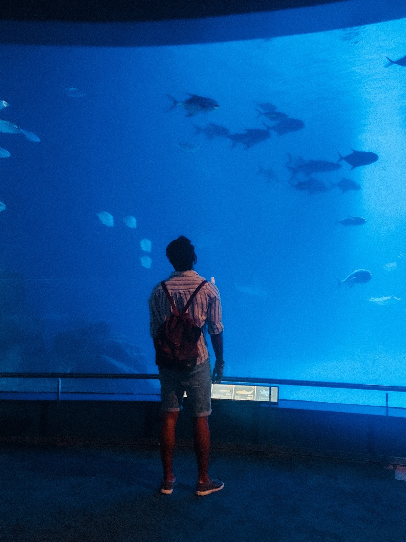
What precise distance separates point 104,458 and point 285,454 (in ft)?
4.64

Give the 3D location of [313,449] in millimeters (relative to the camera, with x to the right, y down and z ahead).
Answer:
(881, 1414, 3189)

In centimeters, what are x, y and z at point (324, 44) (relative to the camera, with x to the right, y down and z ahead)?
(1139, -2115, 3756)

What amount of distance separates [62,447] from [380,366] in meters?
62.5

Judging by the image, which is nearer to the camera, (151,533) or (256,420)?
(151,533)

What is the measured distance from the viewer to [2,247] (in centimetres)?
3678

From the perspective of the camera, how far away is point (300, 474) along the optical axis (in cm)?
281

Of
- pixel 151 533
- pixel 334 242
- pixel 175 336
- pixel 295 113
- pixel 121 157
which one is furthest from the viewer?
pixel 334 242

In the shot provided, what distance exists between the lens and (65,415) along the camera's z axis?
3480 millimetres

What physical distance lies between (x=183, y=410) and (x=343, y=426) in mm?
1319

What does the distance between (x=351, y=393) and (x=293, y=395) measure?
5.36 metres

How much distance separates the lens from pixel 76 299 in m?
43.7

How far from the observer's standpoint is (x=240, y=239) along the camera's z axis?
2398 inches

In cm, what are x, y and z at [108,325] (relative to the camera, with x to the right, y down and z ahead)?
(-334, 191, 1418)

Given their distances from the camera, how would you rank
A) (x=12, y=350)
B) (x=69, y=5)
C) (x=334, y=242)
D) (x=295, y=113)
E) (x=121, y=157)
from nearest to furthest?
1. (x=69, y=5)
2. (x=12, y=350)
3. (x=295, y=113)
4. (x=121, y=157)
5. (x=334, y=242)

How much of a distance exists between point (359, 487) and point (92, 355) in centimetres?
1146

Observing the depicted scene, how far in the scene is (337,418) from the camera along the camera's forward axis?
10.6 feet

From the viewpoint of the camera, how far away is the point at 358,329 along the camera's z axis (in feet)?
234

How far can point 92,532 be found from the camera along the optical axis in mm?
1928

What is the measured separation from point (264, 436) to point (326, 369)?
57962mm

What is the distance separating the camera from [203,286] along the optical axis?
240cm

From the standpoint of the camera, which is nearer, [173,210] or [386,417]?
[386,417]

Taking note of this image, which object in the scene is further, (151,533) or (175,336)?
(175,336)
